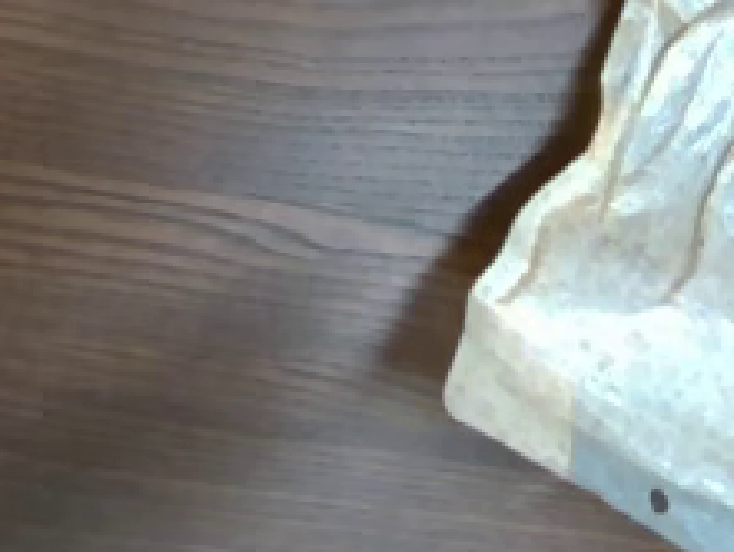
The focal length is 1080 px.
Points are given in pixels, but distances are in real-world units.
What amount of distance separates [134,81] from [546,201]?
14.3 centimetres

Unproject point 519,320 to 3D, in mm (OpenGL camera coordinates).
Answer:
(47, -13, -332)

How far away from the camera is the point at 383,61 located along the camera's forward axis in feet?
1.226

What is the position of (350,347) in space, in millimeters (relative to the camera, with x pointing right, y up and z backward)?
(-6, -24, -376)

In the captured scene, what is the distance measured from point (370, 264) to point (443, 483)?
8.1 cm

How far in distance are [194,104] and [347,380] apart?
0.355 feet

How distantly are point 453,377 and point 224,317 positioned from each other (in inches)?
3.58

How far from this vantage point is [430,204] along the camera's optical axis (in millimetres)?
378

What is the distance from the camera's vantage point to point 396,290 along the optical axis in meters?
0.378

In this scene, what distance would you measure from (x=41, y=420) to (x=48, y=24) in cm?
13.2

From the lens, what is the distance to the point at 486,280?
1.099 feet

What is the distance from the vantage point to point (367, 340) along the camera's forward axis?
0.377m

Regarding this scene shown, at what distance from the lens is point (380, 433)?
379 millimetres

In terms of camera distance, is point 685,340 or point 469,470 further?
point 469,470

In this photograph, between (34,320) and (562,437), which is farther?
(34,320)

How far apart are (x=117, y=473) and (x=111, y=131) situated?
0.379 ft

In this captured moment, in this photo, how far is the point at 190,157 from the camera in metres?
0.366

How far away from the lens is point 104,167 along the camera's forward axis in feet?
1.189

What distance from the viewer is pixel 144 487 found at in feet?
1.212

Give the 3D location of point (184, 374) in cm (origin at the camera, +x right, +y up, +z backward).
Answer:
(-6.2, -3.3, -36.9)
